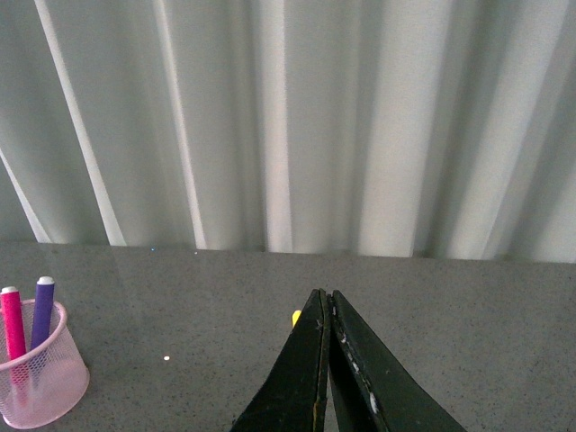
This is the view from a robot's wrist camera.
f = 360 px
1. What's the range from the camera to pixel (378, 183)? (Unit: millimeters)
about 564 millimeters
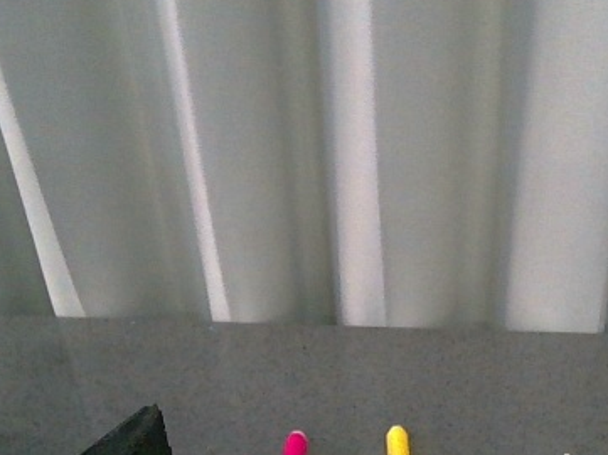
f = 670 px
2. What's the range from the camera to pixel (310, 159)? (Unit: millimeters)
about 632 millimeters
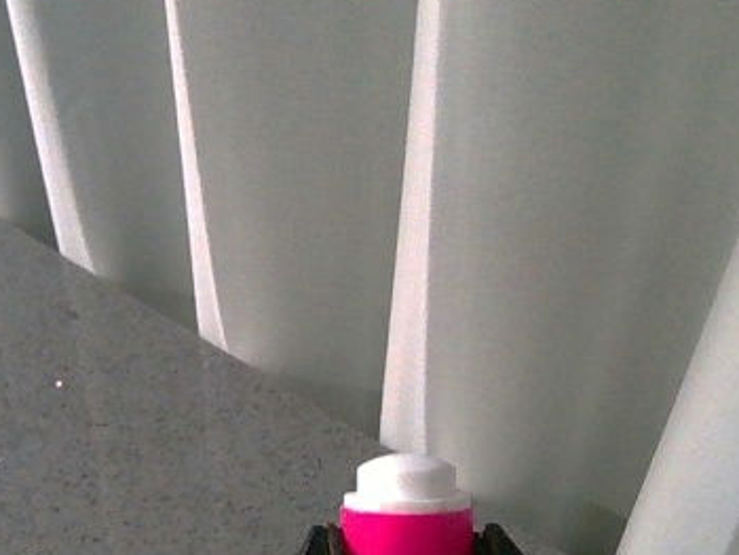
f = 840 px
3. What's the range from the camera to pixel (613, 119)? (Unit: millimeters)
about 334 millimeters
